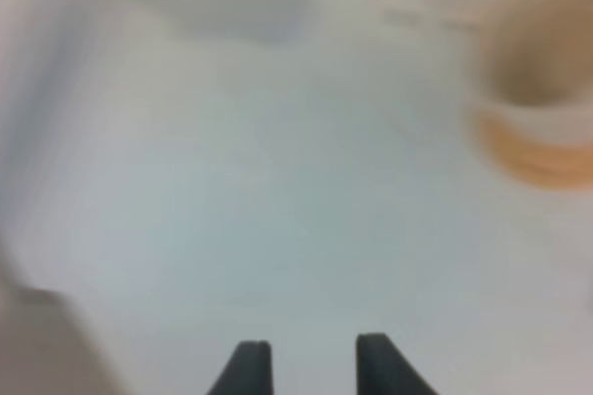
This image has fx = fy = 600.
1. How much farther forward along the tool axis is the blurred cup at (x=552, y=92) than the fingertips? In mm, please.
approximately 141mm
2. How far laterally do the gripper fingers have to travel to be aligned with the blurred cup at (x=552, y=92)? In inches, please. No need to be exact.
4in right
